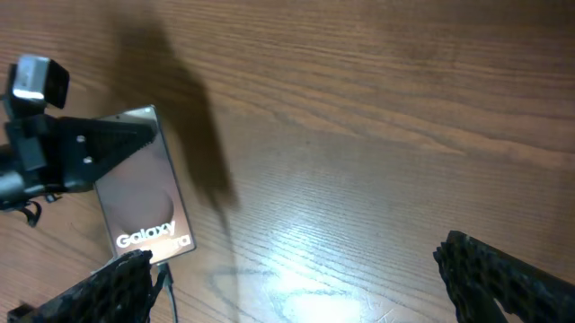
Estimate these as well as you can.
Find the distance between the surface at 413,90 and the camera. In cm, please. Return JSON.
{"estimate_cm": 30.3}
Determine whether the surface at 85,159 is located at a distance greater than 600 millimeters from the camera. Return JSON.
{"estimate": false}
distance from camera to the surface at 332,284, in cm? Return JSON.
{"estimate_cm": 33.8}
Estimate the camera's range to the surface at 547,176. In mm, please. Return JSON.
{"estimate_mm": 272}
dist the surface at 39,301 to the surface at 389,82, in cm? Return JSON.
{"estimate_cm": 63.9}
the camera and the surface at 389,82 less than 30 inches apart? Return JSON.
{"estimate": true}
